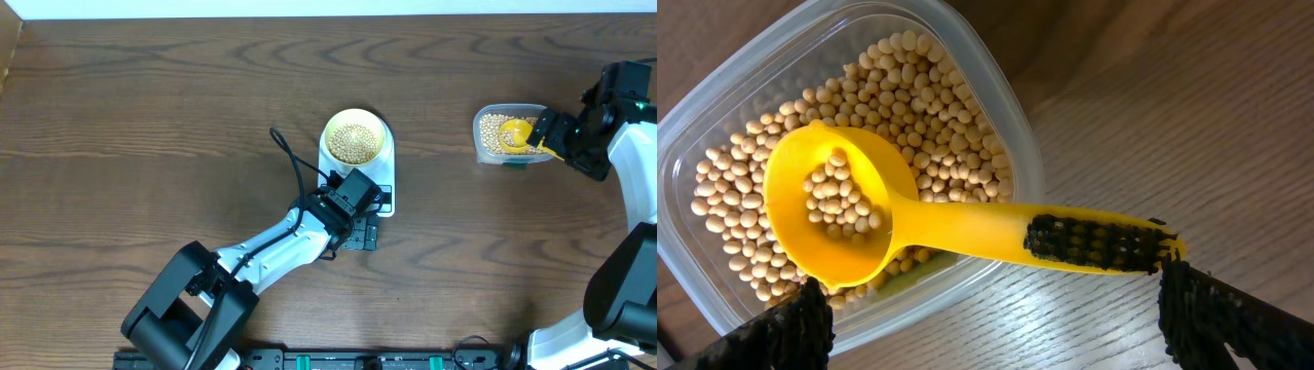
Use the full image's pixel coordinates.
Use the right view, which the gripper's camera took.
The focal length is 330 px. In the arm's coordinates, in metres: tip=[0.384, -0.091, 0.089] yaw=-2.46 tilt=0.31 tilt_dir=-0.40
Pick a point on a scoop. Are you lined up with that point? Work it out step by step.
Scoop: pixel (862, 222)
Going straight down, the gripper lands at: (994, 263)
Offset right in the image ≈ -0.063 m
Offset up in the image ≈ 0.008 m
Image right, in the arm's axes = (cos(yaw), sin(yaw)) = (cos(-2.46), sin(-2.46)) = (-0.777, -0.630)
Image up, in the arm's axes = (-sin(yaw), cos(yaw)) = (0.630, -0.777)
Move = offset right * image right + offset up * image up = -0.063 * (-0.777, -0.630) + 0.008 * (0.630, -0.777) = (0.054, 0.033) m
New position = tip + move = (0.384, -0.091) + (0.054, 0.033) = (0.438, -0.058) m
Length of the move = sqrt(0.054^2 + 0.033^2) = 0.063 m
Lined up (within 0.02 m)? 0.063 >= 0.02, so no
